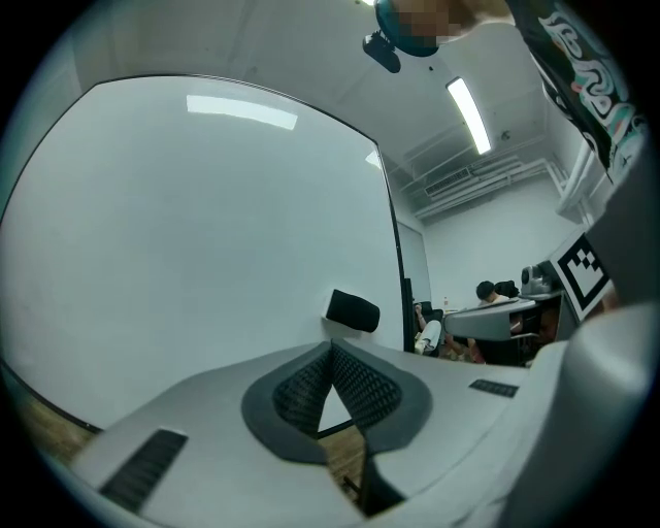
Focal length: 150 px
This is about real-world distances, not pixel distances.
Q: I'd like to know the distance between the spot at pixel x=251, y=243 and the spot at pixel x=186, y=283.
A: around 11.0 centimeters
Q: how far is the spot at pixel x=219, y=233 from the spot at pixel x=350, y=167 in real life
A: around 37.0 centimeters
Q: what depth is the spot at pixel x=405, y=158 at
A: around 243.3 centimeters
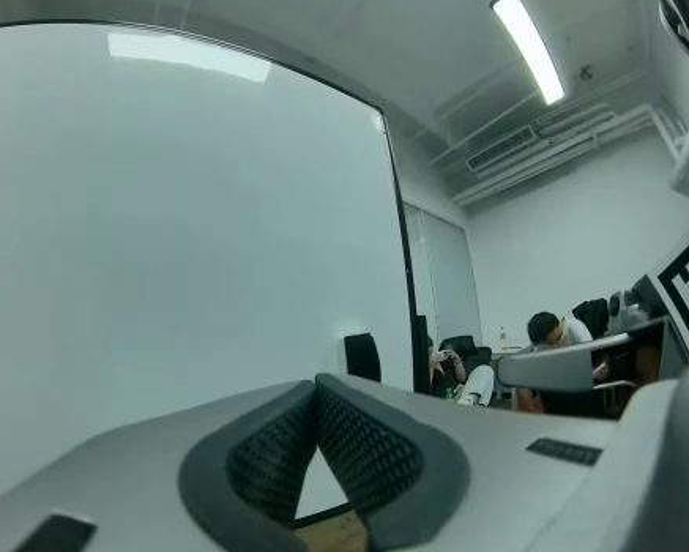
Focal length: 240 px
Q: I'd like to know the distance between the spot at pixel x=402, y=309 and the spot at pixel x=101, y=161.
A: around 53.4 centimeters
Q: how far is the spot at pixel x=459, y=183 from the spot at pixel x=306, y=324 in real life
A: around 396.5 centimeters
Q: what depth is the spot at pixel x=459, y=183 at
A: around 347.1 centimeters
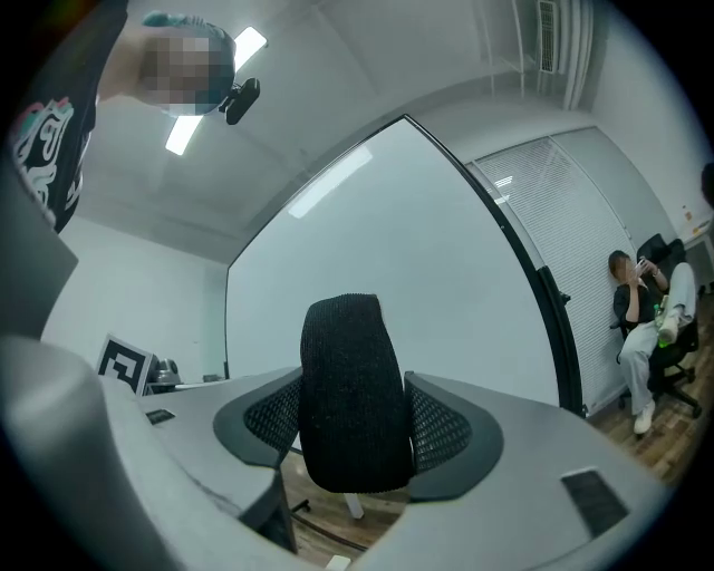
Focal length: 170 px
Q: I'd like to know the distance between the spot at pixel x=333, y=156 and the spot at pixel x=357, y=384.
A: around 250.5 centimeters
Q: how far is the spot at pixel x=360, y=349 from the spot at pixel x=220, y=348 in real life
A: around 214.0 centimeters
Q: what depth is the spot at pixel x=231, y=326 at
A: around 70.7 centimeters
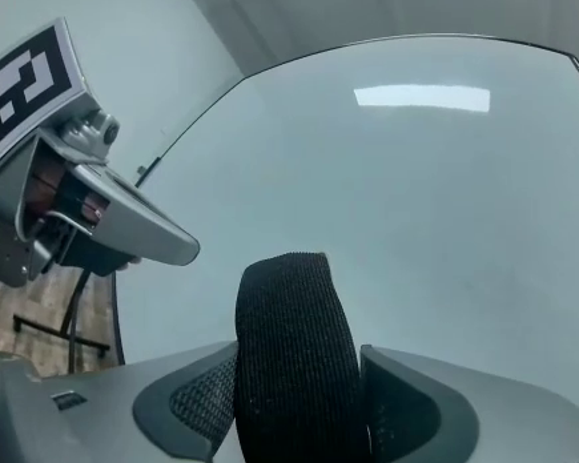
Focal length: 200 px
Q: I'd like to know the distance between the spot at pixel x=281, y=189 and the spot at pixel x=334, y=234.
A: around 9.0 centimeters
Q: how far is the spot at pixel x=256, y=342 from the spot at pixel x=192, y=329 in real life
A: around 12.7 centimeters
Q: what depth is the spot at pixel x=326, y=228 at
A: around 16.1 centimeters
